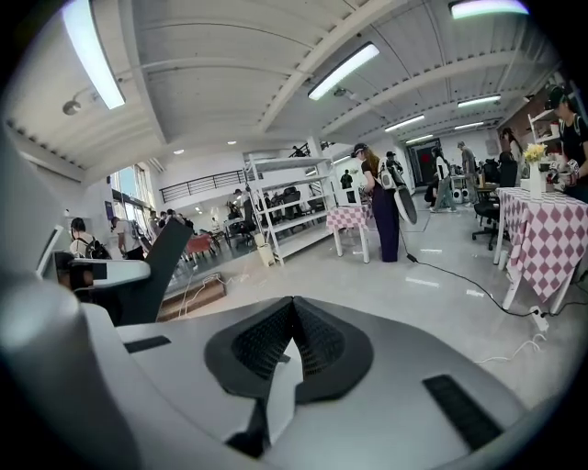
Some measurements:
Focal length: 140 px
How long would a straight line from pixel (327, 296) to pixel (416, 249) be?
a: 3.16 meters
b: 1.47 meters

b

I'm trying to tell which is farther from the camera, pixel (320, 274) or pixel (346, 135).
a: pixel (320, 274)
b: pixel (346, 135)

b

what depth is pixel (356, 152) at
a: 5.06 meters
b: 0.87 meters
c: 2.81 meters
d: 1.56 meters

d

Using depth, how far is pixel (356, 152) from pixel (376, 194)?
a: 0.89 meters
b: 0.60 meters

b

Tell me the distance from the viewpoint to pixel (322, 296).
a: 1.41 meters
b: 0.20 meters
c: 0.38 meters
d: 0.73 meters

a

So is pixel (327, 296) further from the camera than 0.6 meters, would you say?
a: Yes
b: No

a

camera to pixel (416, 249) distance pls
a: 1.60 meters
b: 0.98 meters

a

How far does the camera sit from pixel (376, 194)?
a: 2.94 meters
b: 0.78 meters
c: 1.51 meters

c

